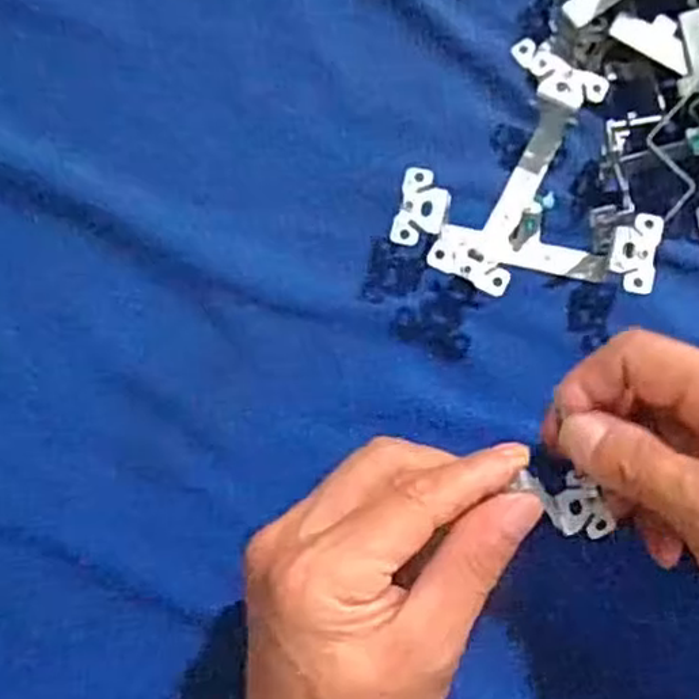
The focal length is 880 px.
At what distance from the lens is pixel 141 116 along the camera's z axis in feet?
1.368

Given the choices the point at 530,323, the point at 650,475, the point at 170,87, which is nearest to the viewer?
the point at 650,475

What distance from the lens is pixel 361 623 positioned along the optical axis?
268mm

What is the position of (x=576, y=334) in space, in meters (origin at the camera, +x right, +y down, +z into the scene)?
(0.097, -0.007, 0.362)

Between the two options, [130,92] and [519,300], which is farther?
[130,92]

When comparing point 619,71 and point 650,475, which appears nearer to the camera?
point 650,475

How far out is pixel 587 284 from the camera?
1.198ft

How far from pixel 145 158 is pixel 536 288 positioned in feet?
0.597

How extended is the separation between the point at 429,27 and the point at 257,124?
0.090 meters

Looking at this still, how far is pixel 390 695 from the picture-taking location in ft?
0.888

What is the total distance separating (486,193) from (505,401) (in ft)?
0.307

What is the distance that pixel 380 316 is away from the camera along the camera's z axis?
14.66 inches

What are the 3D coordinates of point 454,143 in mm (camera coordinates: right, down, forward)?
(49, -92, 390)

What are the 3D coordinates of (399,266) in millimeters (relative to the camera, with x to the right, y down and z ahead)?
(24, -36, 380)

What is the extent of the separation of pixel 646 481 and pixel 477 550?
60 millimetres

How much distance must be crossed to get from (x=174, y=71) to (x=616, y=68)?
201 millimetres

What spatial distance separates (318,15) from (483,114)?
0.301 ft

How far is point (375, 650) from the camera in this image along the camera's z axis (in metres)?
0.269

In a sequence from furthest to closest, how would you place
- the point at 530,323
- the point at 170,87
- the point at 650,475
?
1. the point at 170,87
2. the point at 530,323
3. the point at 650,475

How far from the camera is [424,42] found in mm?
405

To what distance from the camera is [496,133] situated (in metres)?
0.388

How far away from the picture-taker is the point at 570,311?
0.365 metres

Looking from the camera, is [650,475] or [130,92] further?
[130,92]
